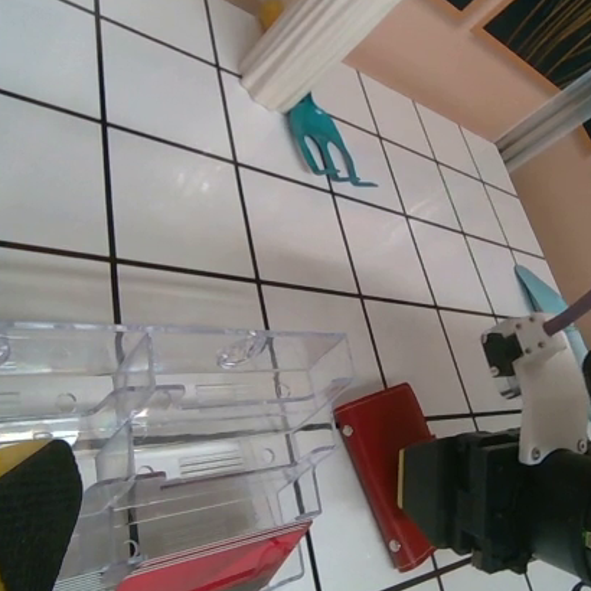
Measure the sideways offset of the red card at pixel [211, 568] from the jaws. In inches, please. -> left: 2.2 in
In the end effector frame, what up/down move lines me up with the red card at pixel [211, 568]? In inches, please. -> down: 5.6 in
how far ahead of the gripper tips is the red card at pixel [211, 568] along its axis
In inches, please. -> 3.2 in
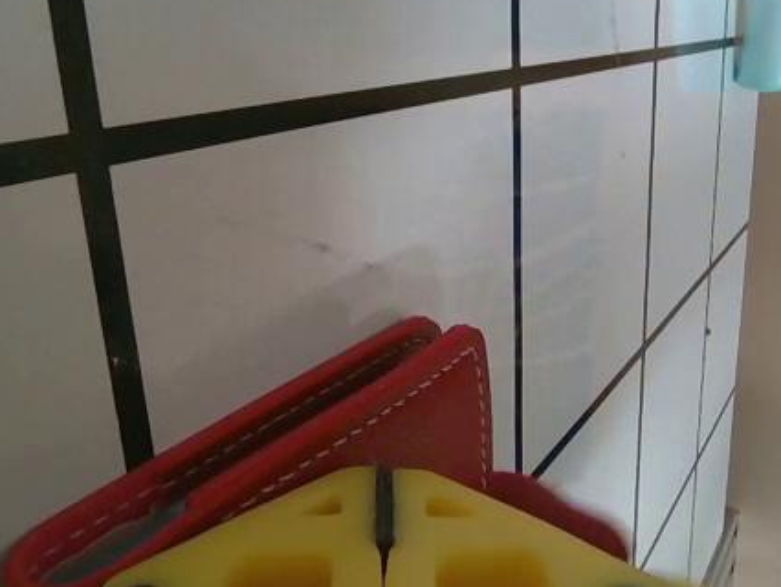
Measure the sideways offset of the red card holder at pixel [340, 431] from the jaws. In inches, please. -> left: 0.2 in
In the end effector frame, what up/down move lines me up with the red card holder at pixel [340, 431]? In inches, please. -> up: 0.3 in
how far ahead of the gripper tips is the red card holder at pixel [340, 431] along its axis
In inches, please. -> 0.2 in
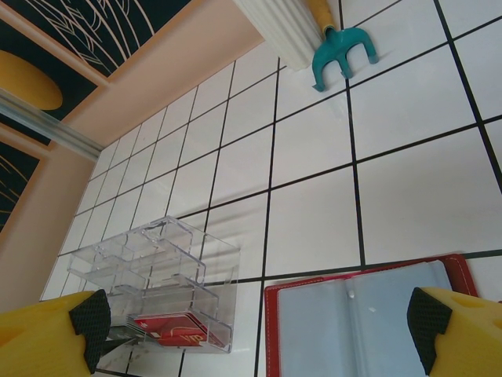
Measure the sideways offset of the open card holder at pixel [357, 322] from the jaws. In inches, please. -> right: 2.9 in
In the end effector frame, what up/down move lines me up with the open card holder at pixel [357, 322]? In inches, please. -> down: 4.3 in
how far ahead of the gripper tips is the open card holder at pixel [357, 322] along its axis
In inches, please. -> 3.5 in
